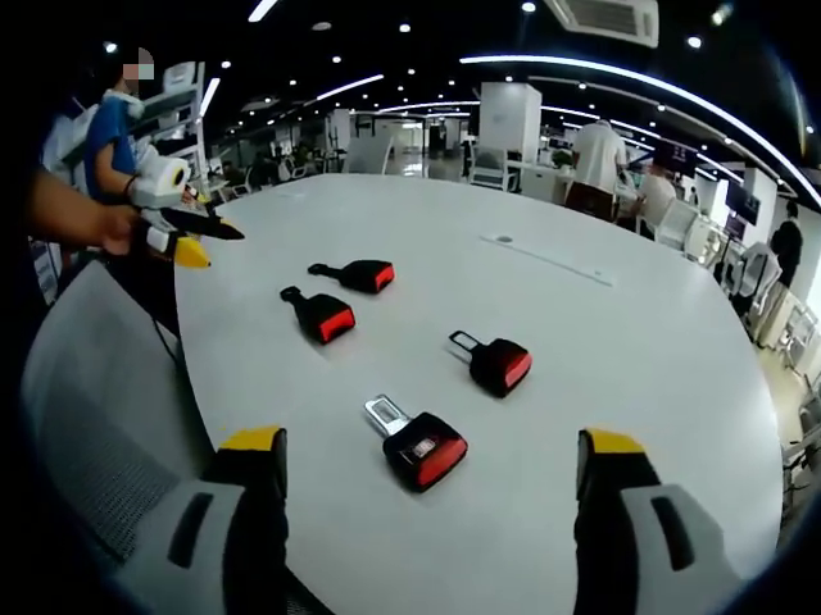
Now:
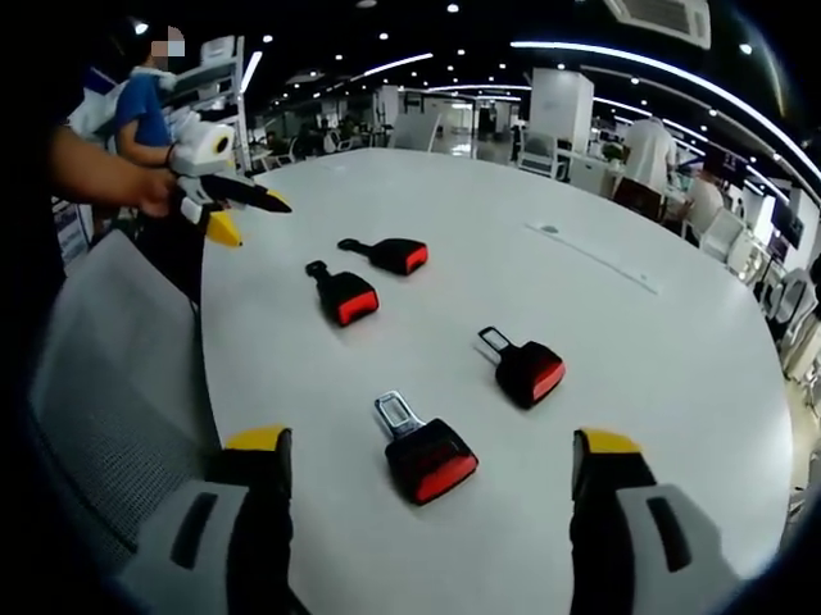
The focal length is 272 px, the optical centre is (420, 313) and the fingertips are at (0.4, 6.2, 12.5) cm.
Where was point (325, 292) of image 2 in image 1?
[302, 314]
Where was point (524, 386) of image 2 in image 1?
[496, 377]
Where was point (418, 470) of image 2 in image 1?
[415, 460]
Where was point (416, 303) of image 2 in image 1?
[388, 317]
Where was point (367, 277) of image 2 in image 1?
[341, 297]
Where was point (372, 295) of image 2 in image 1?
[349, 312]
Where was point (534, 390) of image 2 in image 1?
[506, 379]
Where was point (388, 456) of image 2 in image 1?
[385, 451]
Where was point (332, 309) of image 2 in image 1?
[312, 328]
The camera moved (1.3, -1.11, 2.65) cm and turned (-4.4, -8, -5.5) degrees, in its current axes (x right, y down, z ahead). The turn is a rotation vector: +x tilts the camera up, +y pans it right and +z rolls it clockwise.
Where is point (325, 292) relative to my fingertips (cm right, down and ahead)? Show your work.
In image 1: (302, 314)
Lens distortion: too large to triangulate
Depth by eye ≈ 28.4 cm
Right of the camera ≈ -10.5 cm
Down from the camera ≈ -2.3 cm
Offset = (right, down, depth) - fingertips = (-10.5, -2.3, 28.4) - (0.4, 6.2, 12.5) = (-10.9, -8.5, 15.9) cm
Is that point where the fingertips would close? no
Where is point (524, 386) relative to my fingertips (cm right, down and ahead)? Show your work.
In image 1: (496, 377)
Lens distortion: too large to triangulate
Depth by eye ≈ 19.9 cm
Right of the camera ≈ 8.2 cm
Down from the camera ≈ 5.8 cm
Offset = (right, down, depth) - fingertips = (8.2, 5.8, 19.9) - (0.4, 6.2, 12.5) = (7.8, -0.4, 7.4) cm
Is that point where the fingertips would close? no
